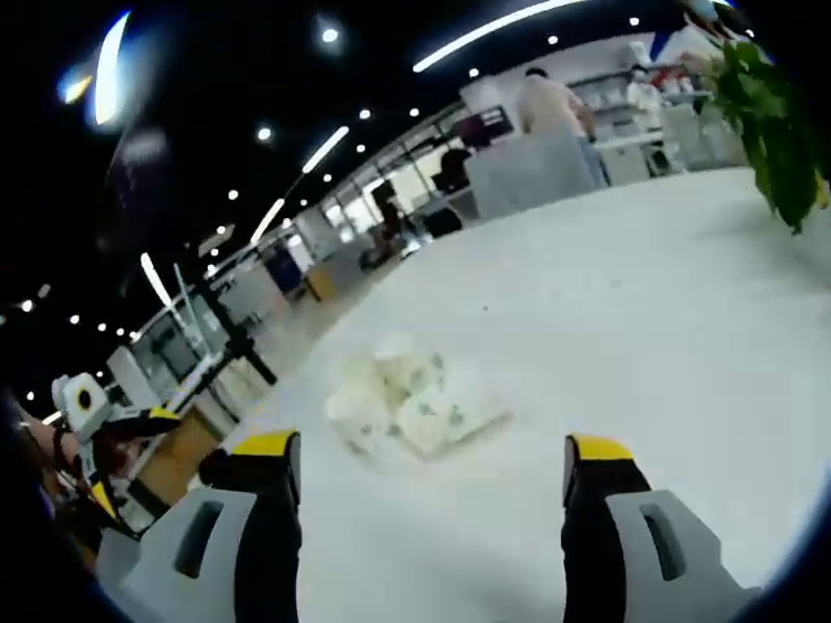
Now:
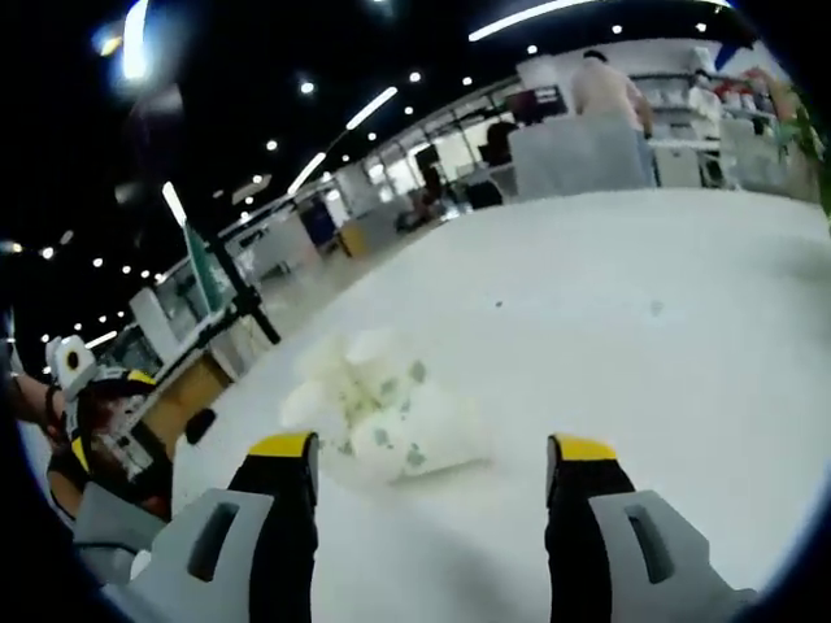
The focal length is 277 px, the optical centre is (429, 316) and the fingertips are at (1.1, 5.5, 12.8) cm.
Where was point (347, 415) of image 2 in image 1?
[387, 402]
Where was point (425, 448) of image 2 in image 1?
[463, 408]
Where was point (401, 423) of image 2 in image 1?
[440, 394]
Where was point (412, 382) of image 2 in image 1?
[435, 368]
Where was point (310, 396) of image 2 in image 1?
[355, 392]
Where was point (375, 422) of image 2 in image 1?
[416, 399]
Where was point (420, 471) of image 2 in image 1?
[460, 432]
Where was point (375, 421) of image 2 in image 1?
[416, 398]
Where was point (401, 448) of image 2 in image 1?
[443, 413]
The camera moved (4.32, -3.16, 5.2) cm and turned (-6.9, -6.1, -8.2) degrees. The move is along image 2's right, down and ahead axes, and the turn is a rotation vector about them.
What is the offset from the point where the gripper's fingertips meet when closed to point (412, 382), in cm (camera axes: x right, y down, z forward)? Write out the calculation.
In image 1: (435, 368)
Lens distortion: small
With the camera's turn undone = (435, 368) rotated by (6.9, 6.1, 8.2) degrees = (459, 337)
Disparity in x = 459 - 412 = 47 px
Pixels from centre = 459 - 429 = 30 px
Depth = (focal length * move right - pixels from centre * move ahead) / disparity = (277 * 4.32 - 30 * 5.2) / 47 = (1196.64 - 156) / 47 = 1040.64 / 47 = 22.1 cm
Right of the camera = (x - centre x) * depth / focal length = (412 - 429) * 22.1 / 277 = -1.4 cm
Down from the camera = (y - centre y) * depth / focal length = (382 - 316) * 22.1 / 277 = 5.3 cm
Offset = (right, down, depth) - fingertips = (-1.4, 5.3, 22.1) - (1.1, 5.5, 12.8) = (-2.5, -0.2, 9.3) cm
Would closing now pinch that exact spot? no
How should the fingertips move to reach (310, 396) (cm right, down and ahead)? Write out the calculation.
In image 1: (355, 392)
Lens distortion: too large to triangulate
Estimated depth ≈ 19.3 cm
Right of the camera ≈ -9.2 cm
Down from the camera ≈ 6.2 cm
Offset = (right, down, depth) - fingertips = (-9.2, 6.2, 19.3) - (1.1, 5.5, 12.8) = (-10.3, 0.7, 6.5) cm
Would closing now pinch that exact spot? no
